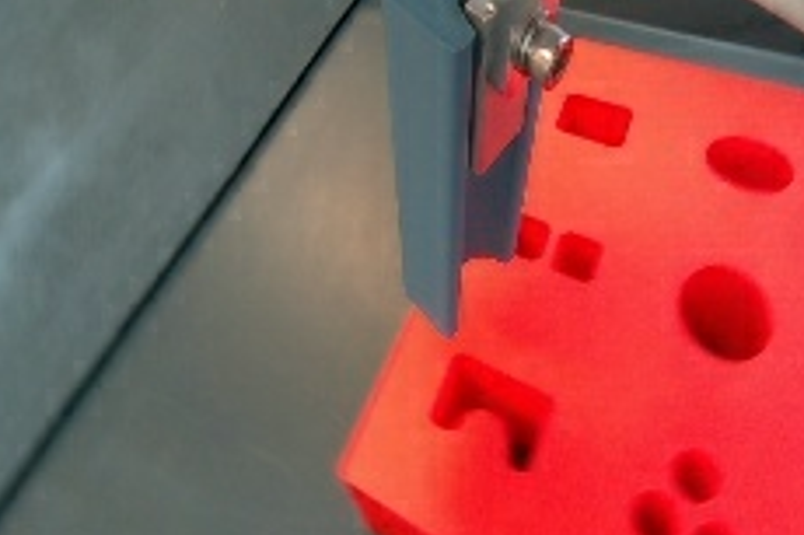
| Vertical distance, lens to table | 0.255 meters |
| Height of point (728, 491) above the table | 0.050 meters |
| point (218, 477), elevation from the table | 0.000 meters |
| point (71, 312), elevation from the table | 0.022 meters |
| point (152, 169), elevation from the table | 0.030 meters |
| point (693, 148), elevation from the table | 0.050 meters |
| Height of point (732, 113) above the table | 0.050 meters |
